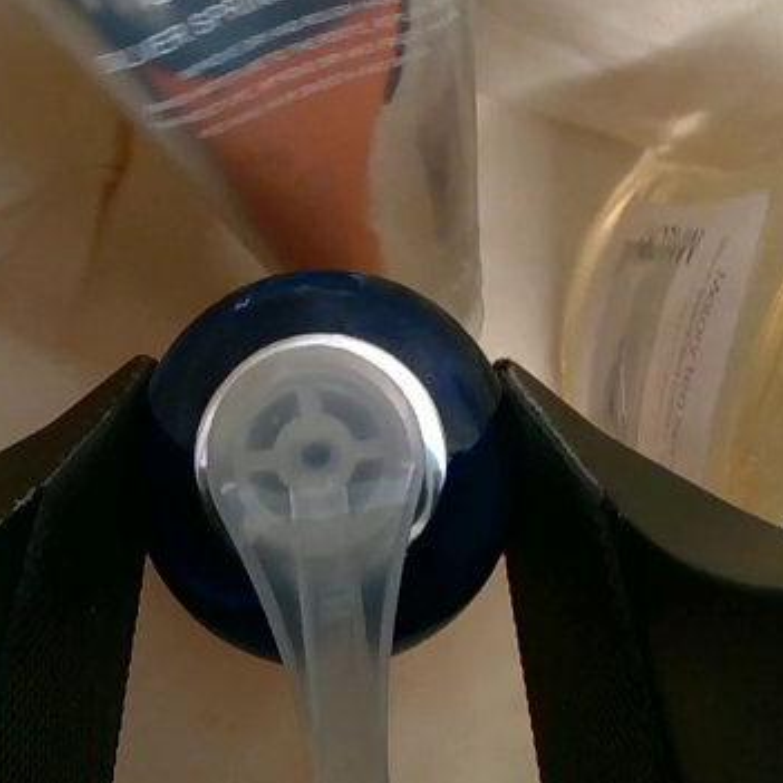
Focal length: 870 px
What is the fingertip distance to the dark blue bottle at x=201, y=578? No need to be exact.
My estimate: 4 centimeters.
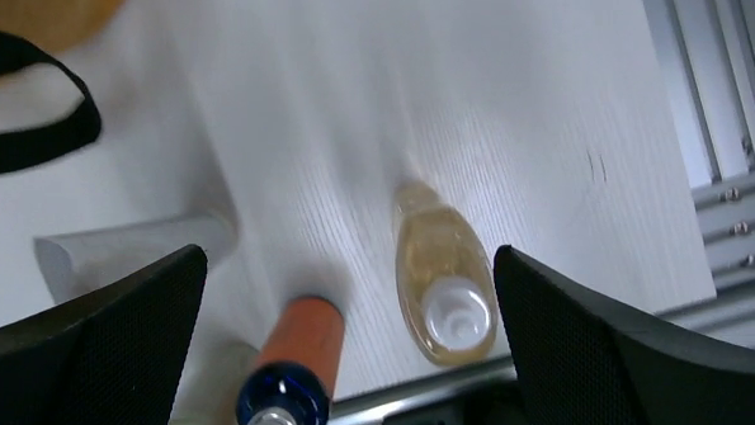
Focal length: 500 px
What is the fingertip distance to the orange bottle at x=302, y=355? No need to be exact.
My estimate: 18 centimeters.
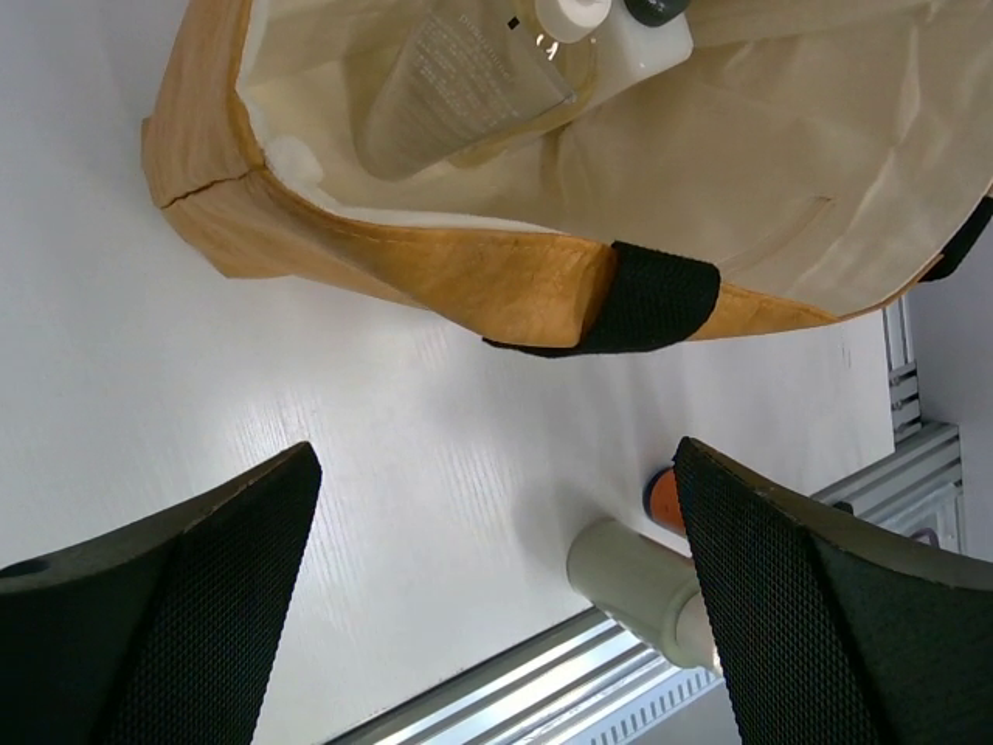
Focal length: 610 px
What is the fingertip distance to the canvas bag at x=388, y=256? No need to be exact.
My estimate: 5 centimeters.
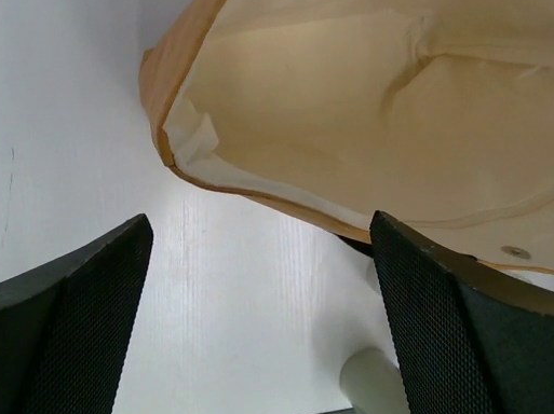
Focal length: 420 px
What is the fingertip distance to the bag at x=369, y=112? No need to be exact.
My estimate: 35 centimeters.
